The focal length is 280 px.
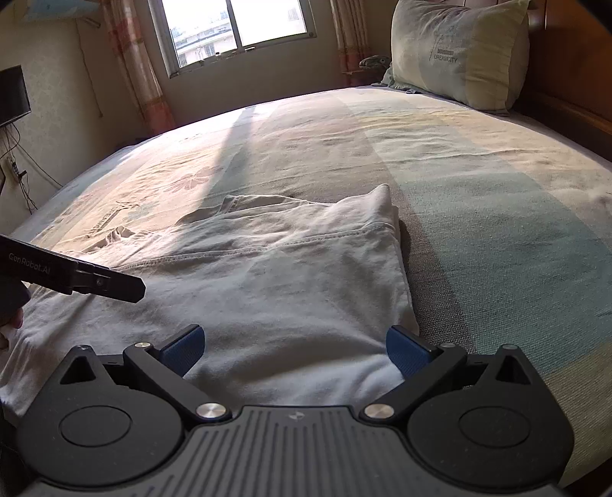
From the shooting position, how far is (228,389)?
125 mm

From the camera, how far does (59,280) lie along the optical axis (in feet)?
0.395

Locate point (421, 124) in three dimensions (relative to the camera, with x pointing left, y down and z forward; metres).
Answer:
(-0.232, -0.245, 0.440)

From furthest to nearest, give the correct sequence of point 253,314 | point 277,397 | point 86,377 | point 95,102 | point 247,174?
1. point 95,102
2. point 247,174
3. point 253,314
4. point 277,397
5. point 86,377

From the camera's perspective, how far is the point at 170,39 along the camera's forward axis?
1850 mm

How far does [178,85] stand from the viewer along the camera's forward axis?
2072 mm

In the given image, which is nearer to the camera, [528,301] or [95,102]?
[528,301]

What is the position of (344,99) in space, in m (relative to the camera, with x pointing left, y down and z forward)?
(-0.170, -0.542, 0.850)

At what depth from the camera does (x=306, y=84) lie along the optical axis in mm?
2081

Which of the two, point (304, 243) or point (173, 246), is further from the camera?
point (173, 246)

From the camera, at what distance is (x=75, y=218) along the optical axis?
49.3 cm

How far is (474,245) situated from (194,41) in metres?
2.852

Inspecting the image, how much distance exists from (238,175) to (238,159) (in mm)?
81

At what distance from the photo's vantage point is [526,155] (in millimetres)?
272

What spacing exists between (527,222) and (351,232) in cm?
15.5

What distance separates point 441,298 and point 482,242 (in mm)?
66

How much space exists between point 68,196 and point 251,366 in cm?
106.8

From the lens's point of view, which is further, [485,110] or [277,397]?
[485,110]

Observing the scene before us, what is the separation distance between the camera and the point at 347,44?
1767 mm

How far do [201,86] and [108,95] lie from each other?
3.077ft

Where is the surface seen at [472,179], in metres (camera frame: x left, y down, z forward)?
(-0.186, -0.082, 0.246)

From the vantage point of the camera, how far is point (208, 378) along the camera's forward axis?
0.433 feet

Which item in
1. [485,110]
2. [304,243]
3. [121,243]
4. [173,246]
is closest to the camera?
[304,243]
